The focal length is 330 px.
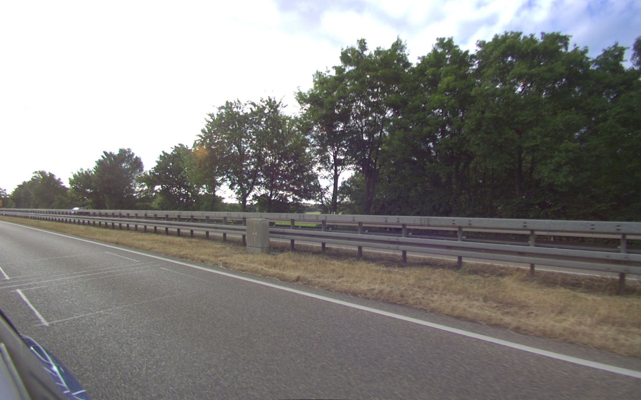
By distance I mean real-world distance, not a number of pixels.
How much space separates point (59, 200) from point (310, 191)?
78.9 meters

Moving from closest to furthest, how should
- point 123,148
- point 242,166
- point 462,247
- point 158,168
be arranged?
point 462,247 < point 242,166 < point 158,168 < point 123,148

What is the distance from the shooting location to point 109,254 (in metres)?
10.0

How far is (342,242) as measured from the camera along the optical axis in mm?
8932

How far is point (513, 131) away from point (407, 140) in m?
5.23

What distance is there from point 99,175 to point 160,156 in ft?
57.2

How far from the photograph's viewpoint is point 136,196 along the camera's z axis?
59.3 m

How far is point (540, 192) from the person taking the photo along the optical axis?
16.7 m

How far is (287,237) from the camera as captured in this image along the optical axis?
10.3 m

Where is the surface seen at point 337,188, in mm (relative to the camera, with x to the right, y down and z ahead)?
(1771, -816, 26906)

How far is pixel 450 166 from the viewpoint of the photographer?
20198mm

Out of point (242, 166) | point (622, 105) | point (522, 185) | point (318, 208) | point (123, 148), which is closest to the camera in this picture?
point (622, 105)

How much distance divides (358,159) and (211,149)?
14066 millimetres

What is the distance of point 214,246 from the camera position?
41.4ft

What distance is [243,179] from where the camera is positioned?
1127 inches

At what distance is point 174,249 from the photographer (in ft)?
36.6

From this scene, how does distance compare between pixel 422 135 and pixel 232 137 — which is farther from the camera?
pixel 232 137

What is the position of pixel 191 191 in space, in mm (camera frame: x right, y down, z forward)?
(-14391, -821, 38711)

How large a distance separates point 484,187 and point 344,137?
8.75m

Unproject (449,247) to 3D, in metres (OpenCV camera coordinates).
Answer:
(2.85, 1.01, 7.08)

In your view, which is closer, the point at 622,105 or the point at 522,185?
the point at 622,105

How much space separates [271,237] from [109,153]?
184 ft

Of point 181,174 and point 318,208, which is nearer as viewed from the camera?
point 318,208
